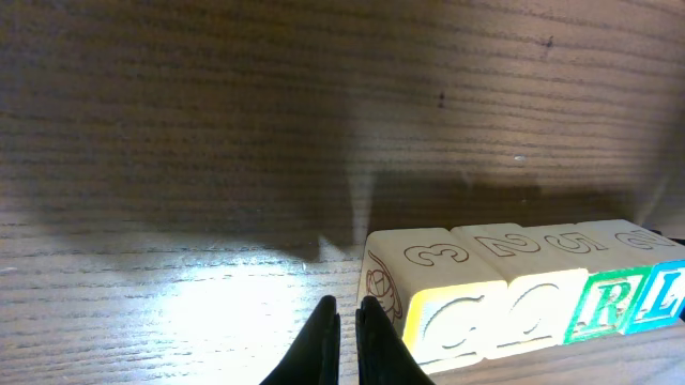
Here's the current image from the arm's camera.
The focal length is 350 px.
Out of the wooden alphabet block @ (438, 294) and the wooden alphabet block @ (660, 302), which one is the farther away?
The wooden alphabet block @ (660, 302)
